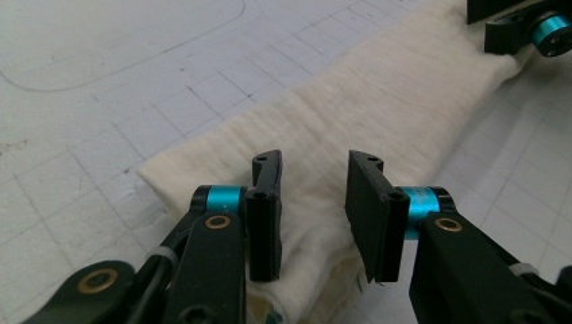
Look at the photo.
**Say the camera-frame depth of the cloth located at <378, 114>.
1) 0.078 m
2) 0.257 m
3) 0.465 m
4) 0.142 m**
4

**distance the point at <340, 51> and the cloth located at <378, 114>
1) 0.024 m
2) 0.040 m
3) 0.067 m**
3

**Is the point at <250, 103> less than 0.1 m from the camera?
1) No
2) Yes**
1

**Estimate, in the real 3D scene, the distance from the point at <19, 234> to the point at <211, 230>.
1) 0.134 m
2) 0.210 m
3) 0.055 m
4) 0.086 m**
4

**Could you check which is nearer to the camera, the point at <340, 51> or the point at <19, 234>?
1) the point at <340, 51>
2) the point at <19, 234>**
2

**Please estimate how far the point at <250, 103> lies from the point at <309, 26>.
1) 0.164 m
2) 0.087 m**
2

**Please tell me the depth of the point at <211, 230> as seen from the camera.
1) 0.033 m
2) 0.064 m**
2

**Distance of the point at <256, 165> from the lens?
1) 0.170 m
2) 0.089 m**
2

